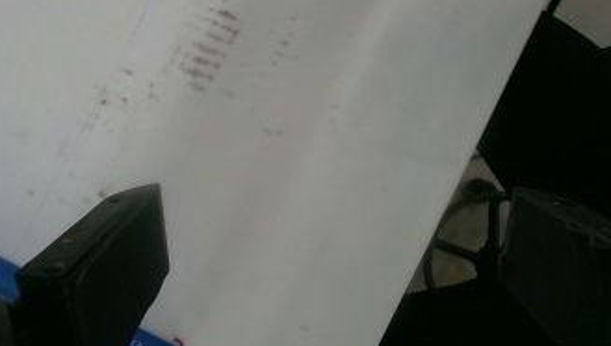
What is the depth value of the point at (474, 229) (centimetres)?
Looks like 95 centimeters.
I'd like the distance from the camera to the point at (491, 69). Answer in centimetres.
Around 35 centimeters.
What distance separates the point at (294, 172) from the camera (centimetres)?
It's about 33 centimeters away.
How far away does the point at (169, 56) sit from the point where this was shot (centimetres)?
Looks like 33 centimeters.
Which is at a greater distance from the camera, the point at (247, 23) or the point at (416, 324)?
The point at (416, 324) sits farther back.
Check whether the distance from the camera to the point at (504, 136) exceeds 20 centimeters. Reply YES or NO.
YES
